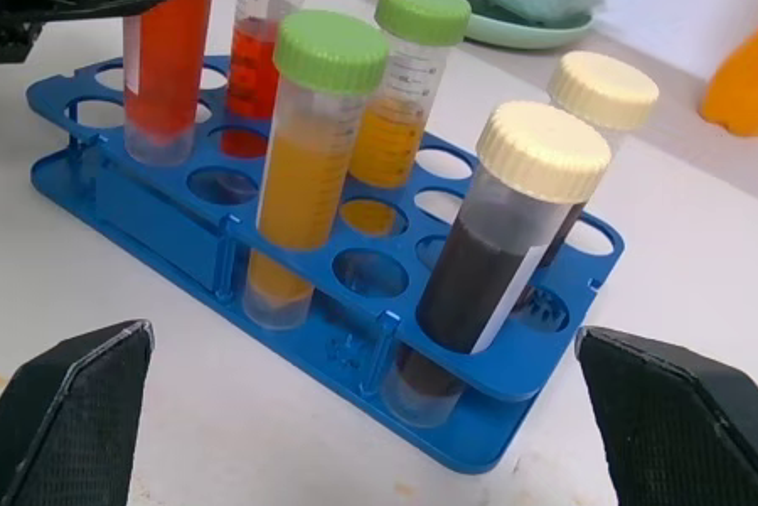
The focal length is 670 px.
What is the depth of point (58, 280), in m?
0.271
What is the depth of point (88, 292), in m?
0.269
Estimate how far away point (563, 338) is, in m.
0.231
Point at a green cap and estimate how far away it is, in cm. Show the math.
Location: (329, 51)
Edge pixels: (276, 41), (385, 63)
Size in the image = sqrt((385 - 276)^2 + (63 - 41)^2) = 111 px
Actual size ≈ 3.2 cm
Depth = focal length * actual size / size in the image = 670 * 3.2 / 111 = 19.3 cm
